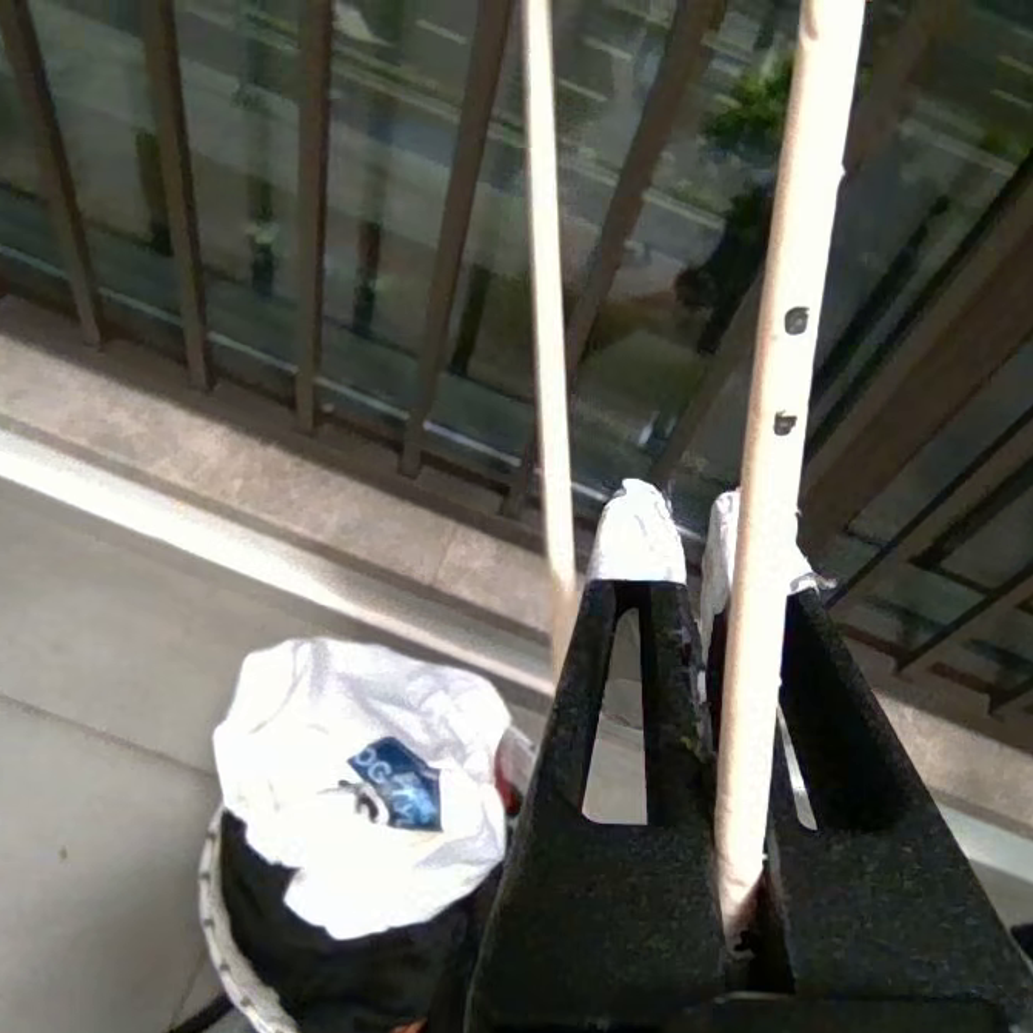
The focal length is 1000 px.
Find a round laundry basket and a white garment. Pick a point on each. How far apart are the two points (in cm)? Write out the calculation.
Round laundry basket: pixel (250, 995), depth ≈ 86.7 cm
White garment: pixel (359, 733), depth ≈ 84.8 cm
Gap across the image ≈ 25.4 cm
Depth gap = 86.7 - 84.8 = 1.9 cm
Distance = √(gap across the image² + depth gap²) = √(25.4² + 1.9²) = 25.5 cm
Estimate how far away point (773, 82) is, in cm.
63.6
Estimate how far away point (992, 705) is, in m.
1.164
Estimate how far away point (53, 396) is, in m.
1.093
